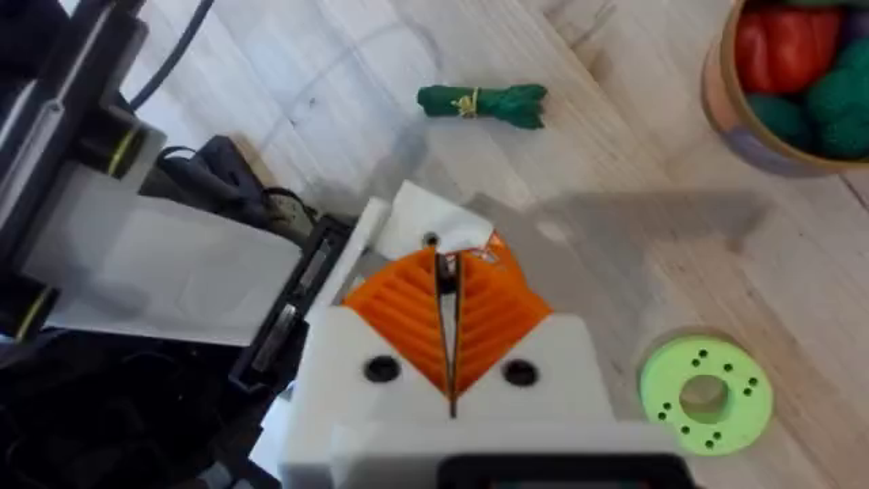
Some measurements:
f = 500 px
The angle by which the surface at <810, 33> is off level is 14 deg.
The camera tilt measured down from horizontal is 74 deg.
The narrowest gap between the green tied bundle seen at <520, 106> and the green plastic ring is 193 millimetres.
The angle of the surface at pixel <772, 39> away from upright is 67 deg.
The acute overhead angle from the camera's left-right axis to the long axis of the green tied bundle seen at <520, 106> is 2 deg.
